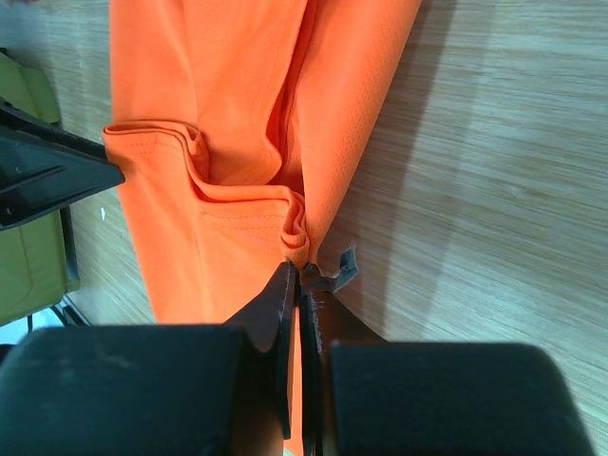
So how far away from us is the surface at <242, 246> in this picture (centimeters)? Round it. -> ~21 centimeters
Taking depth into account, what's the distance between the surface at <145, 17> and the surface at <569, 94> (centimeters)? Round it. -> ~25 centimeters
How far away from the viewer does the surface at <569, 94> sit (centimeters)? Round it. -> ~12 centimeters
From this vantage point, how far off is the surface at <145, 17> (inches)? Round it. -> ~10 inches
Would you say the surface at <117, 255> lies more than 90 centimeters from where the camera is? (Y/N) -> N
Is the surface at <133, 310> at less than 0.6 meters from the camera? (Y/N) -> Y
